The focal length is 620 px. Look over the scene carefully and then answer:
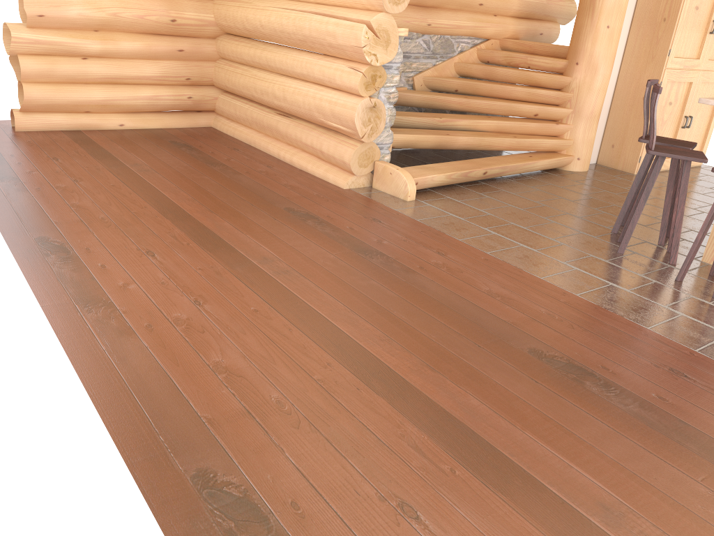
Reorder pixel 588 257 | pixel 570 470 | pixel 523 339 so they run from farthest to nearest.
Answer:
pixel 588 257 > pixel 523 339 > pixel 570 470

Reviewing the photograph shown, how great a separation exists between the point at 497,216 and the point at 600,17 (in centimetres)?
325

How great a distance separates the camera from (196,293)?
3659 mm

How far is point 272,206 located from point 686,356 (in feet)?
11.0

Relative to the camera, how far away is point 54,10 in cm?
663

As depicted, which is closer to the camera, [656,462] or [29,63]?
[656,462]

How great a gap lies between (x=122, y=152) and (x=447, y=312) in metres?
4.37

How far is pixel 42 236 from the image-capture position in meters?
4.23

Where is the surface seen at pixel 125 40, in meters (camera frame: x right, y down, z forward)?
(-2.71, -2.66, 7.23)

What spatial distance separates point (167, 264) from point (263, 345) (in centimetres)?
117

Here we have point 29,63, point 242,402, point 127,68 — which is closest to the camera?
point 242,402

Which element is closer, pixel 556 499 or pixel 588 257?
pixel 556 499

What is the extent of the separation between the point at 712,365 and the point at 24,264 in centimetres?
409

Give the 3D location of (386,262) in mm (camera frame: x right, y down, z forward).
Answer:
(211, -37, 4393)

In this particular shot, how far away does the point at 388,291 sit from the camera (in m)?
3.95

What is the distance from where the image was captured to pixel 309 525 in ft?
6.95

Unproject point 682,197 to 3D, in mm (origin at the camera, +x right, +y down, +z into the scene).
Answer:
(2522, -549, 4794)

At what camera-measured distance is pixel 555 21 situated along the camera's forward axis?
881 centimetres

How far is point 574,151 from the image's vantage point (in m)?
7.77

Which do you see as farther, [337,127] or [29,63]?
[29,63]

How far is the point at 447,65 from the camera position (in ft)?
26.0

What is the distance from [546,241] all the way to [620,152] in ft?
12.3

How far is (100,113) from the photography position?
24.4 ft
